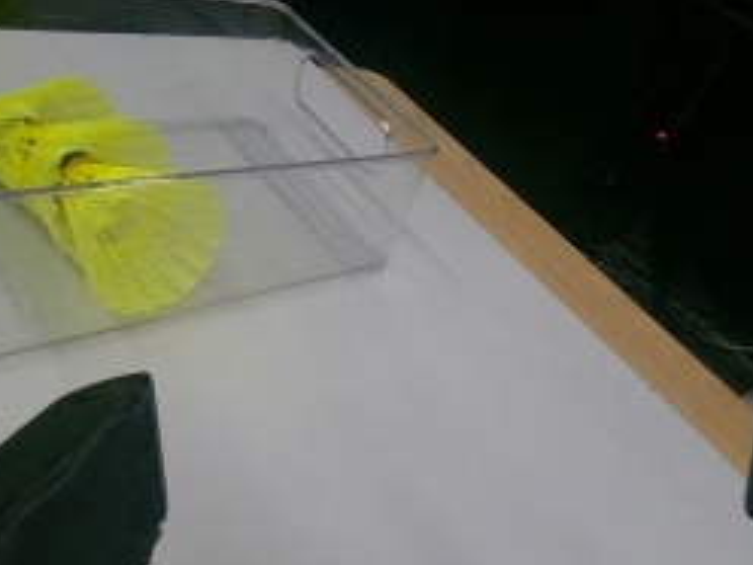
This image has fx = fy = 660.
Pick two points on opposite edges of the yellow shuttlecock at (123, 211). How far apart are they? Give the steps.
Actual size ~ 11.4 cm
Edge pixels: (10, 96), (195, 284)
Apparent size = sqrt((195 - 10)**2 + (284 - 96)**2) = 264 px
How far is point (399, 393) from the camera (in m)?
0.312
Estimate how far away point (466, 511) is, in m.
0.279
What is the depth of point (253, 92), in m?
0.423
